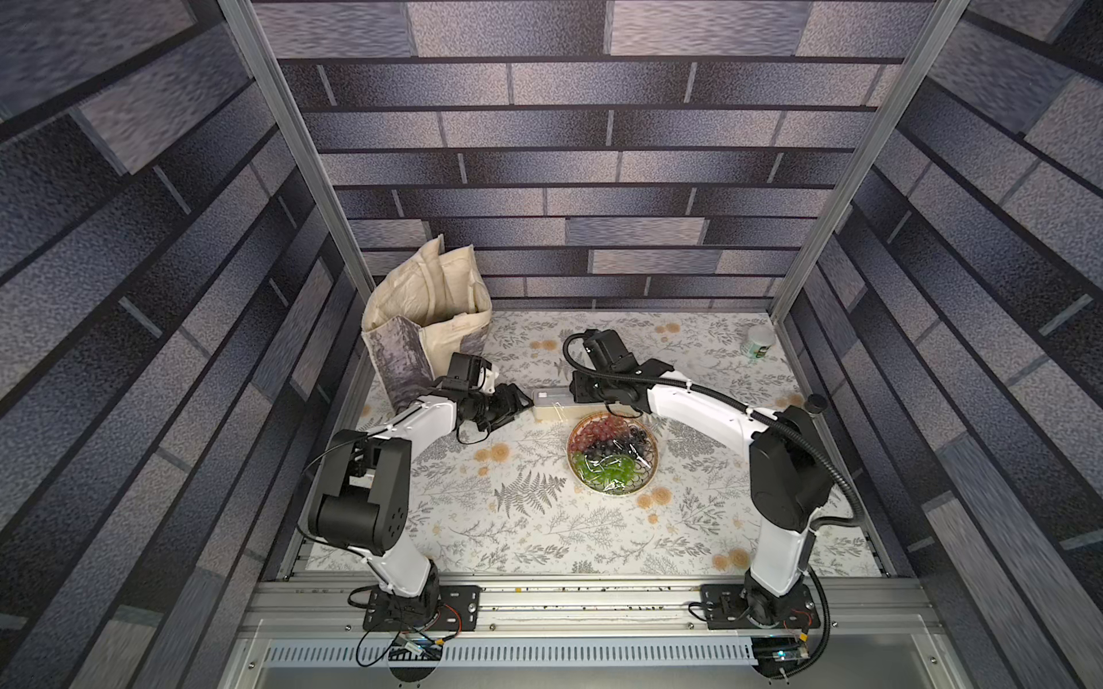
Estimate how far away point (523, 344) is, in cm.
116.7
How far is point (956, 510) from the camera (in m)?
0.708
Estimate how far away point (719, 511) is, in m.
0.871
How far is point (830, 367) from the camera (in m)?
1.030
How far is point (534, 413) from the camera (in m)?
0.995
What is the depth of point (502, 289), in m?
1.219
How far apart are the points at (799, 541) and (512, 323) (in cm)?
86.5
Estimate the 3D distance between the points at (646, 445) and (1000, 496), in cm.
56.2
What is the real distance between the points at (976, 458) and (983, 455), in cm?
1.3
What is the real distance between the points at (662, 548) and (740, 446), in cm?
40.1
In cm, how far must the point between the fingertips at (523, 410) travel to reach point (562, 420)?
9.4
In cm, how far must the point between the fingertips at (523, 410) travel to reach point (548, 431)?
9.6
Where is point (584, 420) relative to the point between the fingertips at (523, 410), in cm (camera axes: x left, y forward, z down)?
-14.0, 2.8, 2.7
